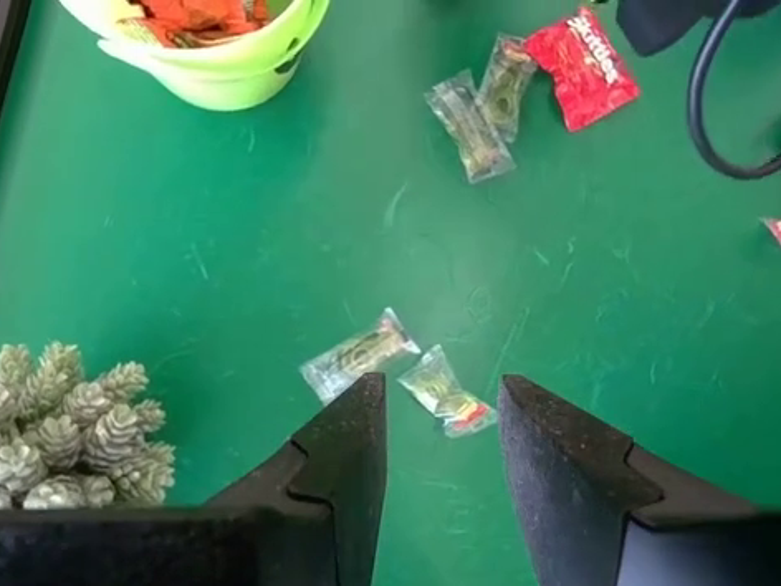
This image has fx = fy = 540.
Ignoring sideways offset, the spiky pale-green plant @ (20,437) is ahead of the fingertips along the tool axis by 11.2 cm.
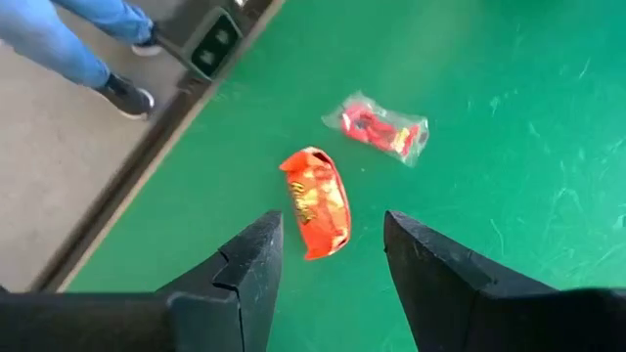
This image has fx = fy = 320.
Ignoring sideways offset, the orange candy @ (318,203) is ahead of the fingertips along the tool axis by 10.9 cm.
